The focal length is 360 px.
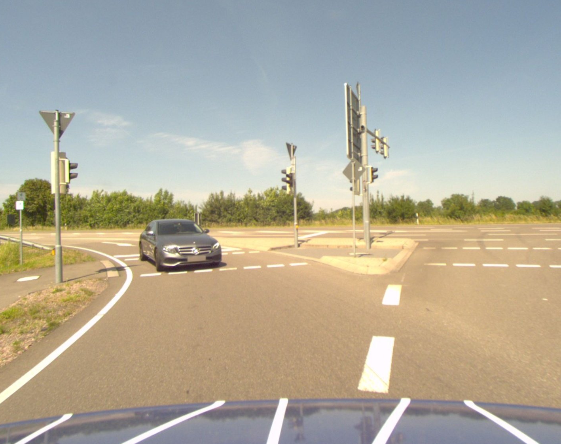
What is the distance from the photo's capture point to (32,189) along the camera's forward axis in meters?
62.5

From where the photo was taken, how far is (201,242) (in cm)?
1072

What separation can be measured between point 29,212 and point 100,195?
568 inches

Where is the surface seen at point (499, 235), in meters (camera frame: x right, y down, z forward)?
(11.47, 0.69, 18.75)

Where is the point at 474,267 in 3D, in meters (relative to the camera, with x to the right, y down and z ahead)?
(5.17, 1.20, 9.55)

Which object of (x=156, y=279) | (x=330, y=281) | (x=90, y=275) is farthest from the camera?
(x=90, y=275)

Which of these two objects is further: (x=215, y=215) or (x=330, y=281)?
(x=215, y=215)

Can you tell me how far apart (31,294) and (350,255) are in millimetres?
9615

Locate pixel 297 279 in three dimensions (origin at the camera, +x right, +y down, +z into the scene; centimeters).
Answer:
(42, 141, 885)

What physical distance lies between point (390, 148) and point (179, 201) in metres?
35.7

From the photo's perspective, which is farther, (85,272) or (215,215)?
(215,215)

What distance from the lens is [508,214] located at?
34.3 metres

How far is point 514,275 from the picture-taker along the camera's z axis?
27.4ft

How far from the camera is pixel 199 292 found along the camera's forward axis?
316 inches

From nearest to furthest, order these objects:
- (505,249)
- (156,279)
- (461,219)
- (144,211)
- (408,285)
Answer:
(408,285)
(156,279)
(505,249)
(461,219)
(144,211)

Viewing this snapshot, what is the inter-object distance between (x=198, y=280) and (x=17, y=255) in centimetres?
1109

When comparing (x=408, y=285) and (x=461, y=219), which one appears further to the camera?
(x=461, y=219)

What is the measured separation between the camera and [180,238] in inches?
439

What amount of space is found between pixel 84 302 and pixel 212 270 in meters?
3.92

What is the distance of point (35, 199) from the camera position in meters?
61.7

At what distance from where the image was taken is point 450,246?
47.2ft

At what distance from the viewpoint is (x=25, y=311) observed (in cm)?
721

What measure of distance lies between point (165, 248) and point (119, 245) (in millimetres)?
11940
